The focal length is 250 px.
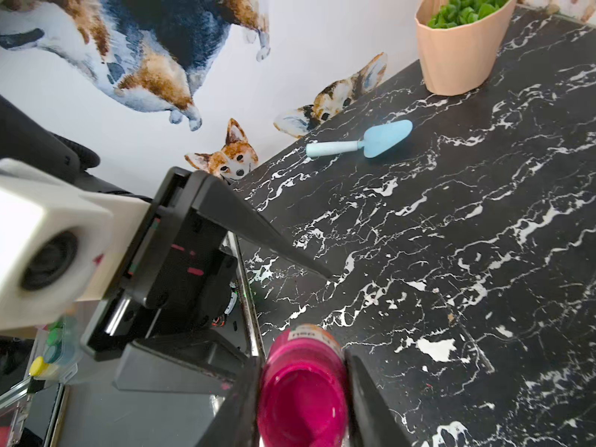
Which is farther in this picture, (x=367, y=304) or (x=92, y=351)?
(x=367, y=304)

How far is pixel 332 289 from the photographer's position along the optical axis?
0.38 metres

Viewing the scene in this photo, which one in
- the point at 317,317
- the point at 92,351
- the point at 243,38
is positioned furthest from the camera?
the point at 243,38

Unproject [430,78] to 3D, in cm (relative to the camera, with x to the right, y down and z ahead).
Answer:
(23.5, -23.9, 43.6)

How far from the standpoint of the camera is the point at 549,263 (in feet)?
0.92

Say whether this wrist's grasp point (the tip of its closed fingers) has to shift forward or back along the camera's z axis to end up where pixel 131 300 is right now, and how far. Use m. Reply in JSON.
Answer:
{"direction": "forward", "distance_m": 0.028}

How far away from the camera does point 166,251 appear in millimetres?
123

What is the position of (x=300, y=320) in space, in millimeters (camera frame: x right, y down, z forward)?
(4, 138, 377)

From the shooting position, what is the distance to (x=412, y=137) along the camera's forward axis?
440mm

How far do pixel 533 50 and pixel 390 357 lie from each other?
20.94 inches

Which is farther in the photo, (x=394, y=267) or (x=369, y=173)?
(x=369, y=173)

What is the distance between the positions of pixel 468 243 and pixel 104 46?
60.9 centimetres

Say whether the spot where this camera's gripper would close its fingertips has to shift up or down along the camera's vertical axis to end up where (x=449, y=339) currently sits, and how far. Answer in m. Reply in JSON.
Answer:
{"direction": "down", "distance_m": 0.077}

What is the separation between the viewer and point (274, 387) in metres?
0.07

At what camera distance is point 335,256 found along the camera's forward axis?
1.312ft

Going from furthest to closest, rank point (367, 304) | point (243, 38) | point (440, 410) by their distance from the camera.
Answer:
point (243, 38)
point (367, 304)
point (440, 410)

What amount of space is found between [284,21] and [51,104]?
0.42 m

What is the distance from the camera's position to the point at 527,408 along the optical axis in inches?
9.34

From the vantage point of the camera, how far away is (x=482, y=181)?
35.5 cm

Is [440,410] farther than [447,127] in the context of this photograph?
No

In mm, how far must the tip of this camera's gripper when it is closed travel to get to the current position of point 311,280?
307

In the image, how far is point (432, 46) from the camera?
0.38 m

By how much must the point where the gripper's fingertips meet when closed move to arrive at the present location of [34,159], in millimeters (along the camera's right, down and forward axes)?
(-131, -81, 31)

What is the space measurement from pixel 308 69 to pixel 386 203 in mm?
317

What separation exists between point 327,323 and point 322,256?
99 millimetres

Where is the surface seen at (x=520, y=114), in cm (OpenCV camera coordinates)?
(34.5, -15.7, 37.7)

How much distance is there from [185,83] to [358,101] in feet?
1.14
